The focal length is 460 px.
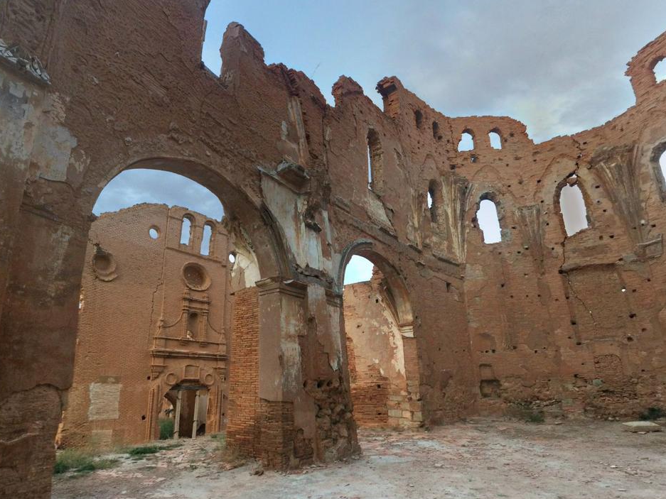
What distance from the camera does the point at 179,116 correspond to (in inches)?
273

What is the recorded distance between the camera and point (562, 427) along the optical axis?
11.6 metres

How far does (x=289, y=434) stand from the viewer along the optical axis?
23.3ft

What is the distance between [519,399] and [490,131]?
915 cm

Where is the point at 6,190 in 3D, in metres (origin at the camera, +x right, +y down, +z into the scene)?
(-3.16, -0.57, 4.32)

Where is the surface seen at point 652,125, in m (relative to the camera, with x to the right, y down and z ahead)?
(9.23, -3.59, 13.64)

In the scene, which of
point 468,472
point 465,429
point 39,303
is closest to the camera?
point 39,303

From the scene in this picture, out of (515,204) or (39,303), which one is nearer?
(39,303)

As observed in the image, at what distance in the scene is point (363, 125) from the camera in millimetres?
12664

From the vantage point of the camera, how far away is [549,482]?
5.80m

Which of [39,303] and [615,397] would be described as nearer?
[39,303]

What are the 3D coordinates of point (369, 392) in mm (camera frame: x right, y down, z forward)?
(976, 3896, 12742)

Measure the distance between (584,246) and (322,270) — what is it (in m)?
9.40

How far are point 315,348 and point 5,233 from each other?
516cm

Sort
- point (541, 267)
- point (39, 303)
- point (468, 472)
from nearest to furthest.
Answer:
1. point (39, 303)
2. point (468, 472)
3. point (541, 267)

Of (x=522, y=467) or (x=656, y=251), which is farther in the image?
(x=656, y=251)

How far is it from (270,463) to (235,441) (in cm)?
89

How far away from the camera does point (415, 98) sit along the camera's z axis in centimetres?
1575

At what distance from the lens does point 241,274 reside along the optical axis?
60.0 ft

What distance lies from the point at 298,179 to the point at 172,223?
11703 mm

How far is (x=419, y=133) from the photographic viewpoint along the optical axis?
607 inches

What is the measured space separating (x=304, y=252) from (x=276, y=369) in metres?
2.27

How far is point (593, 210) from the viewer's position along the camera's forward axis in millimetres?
14509
